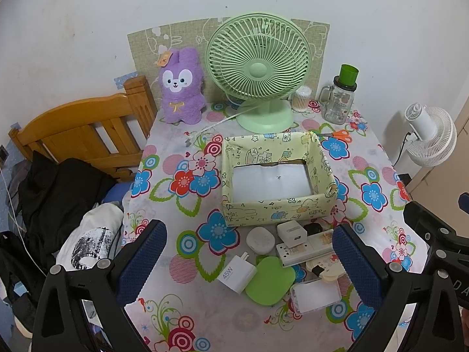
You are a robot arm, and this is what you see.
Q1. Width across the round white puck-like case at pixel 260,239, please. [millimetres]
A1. 54 mm

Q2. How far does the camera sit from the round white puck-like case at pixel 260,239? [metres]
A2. 0.347 m

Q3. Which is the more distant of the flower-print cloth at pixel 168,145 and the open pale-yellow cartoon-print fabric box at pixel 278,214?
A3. the flower-print cloth

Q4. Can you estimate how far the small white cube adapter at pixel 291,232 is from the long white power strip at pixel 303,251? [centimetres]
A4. 4.1 cm

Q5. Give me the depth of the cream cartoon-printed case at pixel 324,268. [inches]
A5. 11.6 in

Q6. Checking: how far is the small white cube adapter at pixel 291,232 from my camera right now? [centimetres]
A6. 33.4 cm

